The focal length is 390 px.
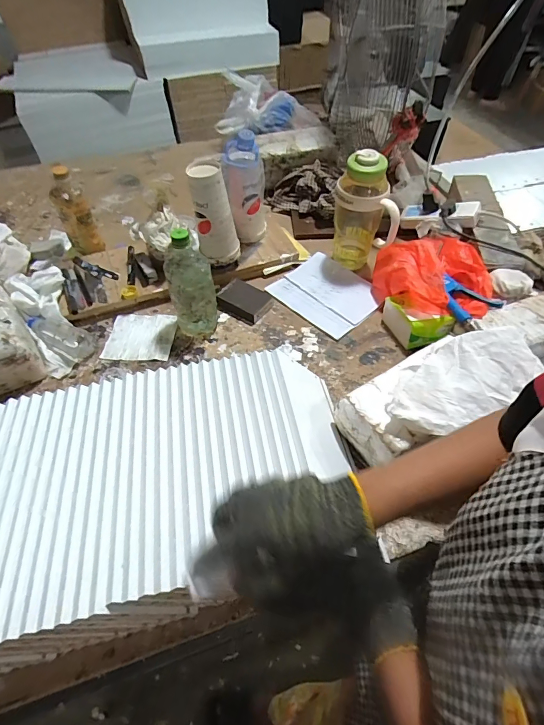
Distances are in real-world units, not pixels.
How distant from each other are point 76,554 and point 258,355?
0.33m

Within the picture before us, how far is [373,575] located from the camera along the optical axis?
0.41 meters

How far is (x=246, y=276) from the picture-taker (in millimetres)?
854

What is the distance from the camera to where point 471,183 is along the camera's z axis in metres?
0.92

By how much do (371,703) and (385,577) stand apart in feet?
0.80

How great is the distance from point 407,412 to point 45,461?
1.517ft

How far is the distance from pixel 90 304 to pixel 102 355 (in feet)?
0.37

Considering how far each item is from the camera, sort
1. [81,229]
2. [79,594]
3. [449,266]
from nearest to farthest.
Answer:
[79,594] → [449,266] → [81,229]

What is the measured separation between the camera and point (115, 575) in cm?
40.1

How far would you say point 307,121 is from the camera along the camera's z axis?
1094 mm

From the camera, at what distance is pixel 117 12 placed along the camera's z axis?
74.52 inches

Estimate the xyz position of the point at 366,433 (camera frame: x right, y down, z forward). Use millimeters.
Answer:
(124, 93, 516)

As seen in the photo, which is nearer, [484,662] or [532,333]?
[484,662]

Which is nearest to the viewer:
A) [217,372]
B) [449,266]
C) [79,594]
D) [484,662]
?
[484,662]

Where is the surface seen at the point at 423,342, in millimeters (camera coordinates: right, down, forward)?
(276, -36, 712)

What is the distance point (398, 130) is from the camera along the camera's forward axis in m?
0.79

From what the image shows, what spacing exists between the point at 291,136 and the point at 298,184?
0.476 feet

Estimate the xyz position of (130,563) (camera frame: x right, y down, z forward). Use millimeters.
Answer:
(-148, 210, 410)

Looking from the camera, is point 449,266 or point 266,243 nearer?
point 449,266

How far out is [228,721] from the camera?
0.97m

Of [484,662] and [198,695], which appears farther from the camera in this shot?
[198,695]

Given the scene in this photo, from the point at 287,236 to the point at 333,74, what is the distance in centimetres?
45.7

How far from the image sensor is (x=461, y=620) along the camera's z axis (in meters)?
0.28
